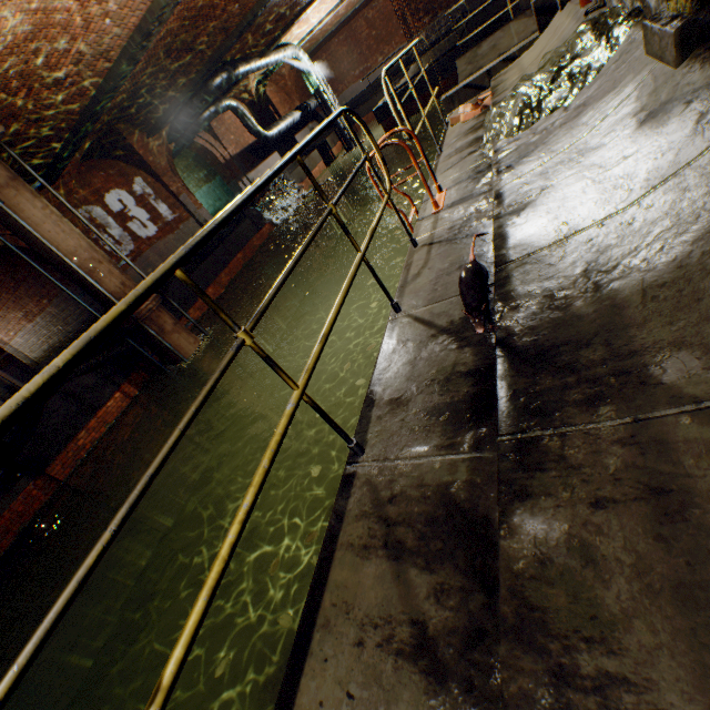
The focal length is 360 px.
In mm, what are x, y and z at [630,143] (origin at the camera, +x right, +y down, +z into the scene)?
(1649, -1264, 2123)

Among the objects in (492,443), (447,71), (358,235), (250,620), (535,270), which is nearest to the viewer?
(492,443)

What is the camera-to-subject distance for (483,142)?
4.37m

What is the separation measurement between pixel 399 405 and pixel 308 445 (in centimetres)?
939

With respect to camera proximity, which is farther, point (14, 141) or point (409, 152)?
point (14, 141)

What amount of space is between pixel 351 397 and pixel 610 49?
9.70m

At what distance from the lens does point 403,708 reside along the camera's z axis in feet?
3.63

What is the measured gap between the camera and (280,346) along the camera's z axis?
15109 millimetres

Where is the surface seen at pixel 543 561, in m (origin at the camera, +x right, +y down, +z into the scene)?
(0.56, 0.62, 1.07)

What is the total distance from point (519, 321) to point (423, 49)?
2169cm

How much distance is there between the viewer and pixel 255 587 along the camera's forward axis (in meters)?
8.39

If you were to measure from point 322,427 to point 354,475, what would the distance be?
31.4 feet

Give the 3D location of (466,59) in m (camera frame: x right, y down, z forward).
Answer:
(3.03, -8.03, 9.64)

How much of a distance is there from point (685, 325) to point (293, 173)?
819 inches

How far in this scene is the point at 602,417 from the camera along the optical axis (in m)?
1.24

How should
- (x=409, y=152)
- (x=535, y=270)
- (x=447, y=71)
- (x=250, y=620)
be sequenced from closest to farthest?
(x=535, y=270)
(x=409, y=152)
(x=250, y=620)
(x=447, y=71)

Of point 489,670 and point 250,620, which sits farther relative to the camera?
point 250,620

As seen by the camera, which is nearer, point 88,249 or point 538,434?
point 538,434

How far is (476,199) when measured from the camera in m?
3.44

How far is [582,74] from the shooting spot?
3.19 meters

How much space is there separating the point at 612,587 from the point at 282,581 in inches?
350

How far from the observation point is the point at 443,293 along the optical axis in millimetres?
2613

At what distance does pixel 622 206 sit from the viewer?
6.13ft
